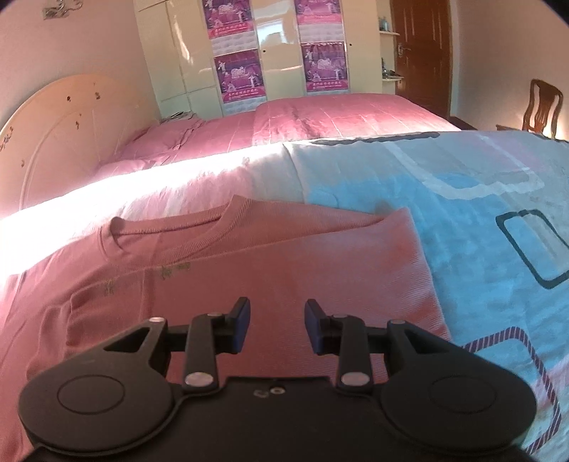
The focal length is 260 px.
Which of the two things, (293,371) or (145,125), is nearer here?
(293,371)

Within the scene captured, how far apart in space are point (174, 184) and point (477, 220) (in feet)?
1.390

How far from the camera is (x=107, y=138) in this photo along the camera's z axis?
1321 millimetres

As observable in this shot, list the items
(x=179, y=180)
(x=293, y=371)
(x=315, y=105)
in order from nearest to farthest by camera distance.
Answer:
(x=293, y=371) < (x=179, y=180) < (x=315, y=105)

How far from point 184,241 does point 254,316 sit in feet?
0.428

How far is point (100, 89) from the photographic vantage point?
1.173 meters

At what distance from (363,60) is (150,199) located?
98.69 inches

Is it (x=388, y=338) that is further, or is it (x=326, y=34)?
(x=326, y=34)

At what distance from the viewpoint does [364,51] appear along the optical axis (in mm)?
1907

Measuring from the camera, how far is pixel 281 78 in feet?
6.780

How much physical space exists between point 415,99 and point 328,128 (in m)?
2.463

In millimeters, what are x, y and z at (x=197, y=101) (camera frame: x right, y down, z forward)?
(-785, -1328, 2132)

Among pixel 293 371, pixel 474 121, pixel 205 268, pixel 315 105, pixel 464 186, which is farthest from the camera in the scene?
pixel 474 121

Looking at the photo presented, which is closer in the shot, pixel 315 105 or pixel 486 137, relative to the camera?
pixel 486 137

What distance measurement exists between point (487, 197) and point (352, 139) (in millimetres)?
251

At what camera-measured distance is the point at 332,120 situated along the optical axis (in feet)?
3.823

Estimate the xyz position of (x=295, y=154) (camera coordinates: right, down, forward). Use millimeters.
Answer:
(23, -139, 394)

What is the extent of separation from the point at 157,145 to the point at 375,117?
4.124ft

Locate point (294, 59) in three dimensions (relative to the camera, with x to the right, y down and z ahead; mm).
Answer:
(121, -1648, 1954)

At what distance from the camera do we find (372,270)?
0.710 ft

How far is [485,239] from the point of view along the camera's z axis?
21.6 centimetres

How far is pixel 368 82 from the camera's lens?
6.946ft

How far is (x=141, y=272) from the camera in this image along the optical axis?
0.828ft
